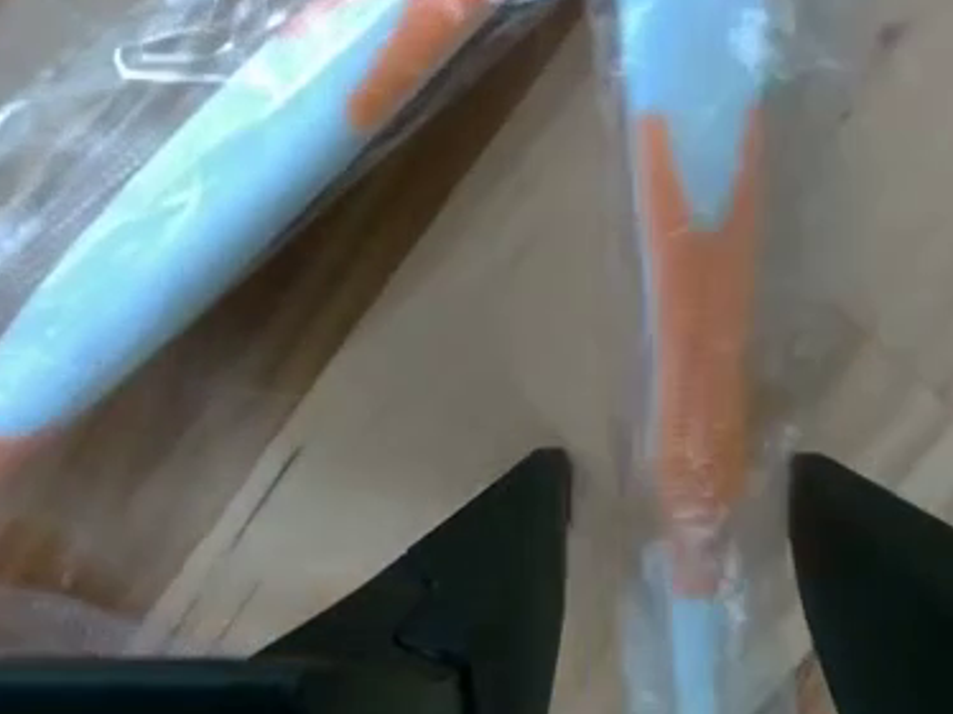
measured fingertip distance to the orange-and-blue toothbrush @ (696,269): 3 centimeters
